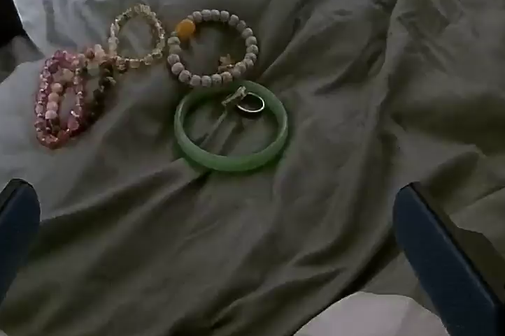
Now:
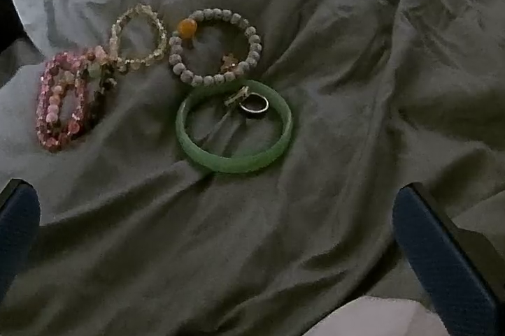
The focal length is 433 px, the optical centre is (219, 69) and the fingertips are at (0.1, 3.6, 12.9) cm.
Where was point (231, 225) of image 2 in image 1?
[227, 224]
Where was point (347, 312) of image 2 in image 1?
[342, 308]
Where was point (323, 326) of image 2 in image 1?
[317, 322]
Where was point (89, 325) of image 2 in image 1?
[89, 321]
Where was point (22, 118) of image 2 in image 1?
[21, 116]
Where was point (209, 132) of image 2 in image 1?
[206, 131]
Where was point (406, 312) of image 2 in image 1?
[400, 308]
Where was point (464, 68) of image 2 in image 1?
[457, 74]
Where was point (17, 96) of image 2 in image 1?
[15, 94]
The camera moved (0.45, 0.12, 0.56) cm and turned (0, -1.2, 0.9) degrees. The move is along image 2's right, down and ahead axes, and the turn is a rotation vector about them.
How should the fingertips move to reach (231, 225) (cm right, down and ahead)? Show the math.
In image 1: (227, 224)
Lens distortion: small
Corrected for the turn = (227, 224) rotated by (0, 1.2, -0.9) degrees = (239, 224)
Parallax in x = 239 − 231 = 8 px, too small to triangulate
Estimated depth ≈ 22.6 cm
Right of the camera ≈ 0.7 cm
Down from the camera ≈ 8.5 cm
From the fingertips = (right, down, depth) − fingertips = (0.7, 8.5, 22.6) − (0.1, 3.6, 12.9) = (0.6, 4.9, 9.7) cm
Between the fingers? no
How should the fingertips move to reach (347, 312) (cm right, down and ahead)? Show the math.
In image 1: (342, 308)
Lens distortion: too large to triangulate
Estimated depth ≈ 16.3 cm
Right of the camera ≈ 5.7 cm
Down from the camera ≈ 10.7 cm
From the fingertips = (right, down, depth) − fingertips = (5.7, 10.7, 16.3) − (0.1, 3.6, 12.9) = (5.6, 7.1, 3.4) cm
Between the fingers? no
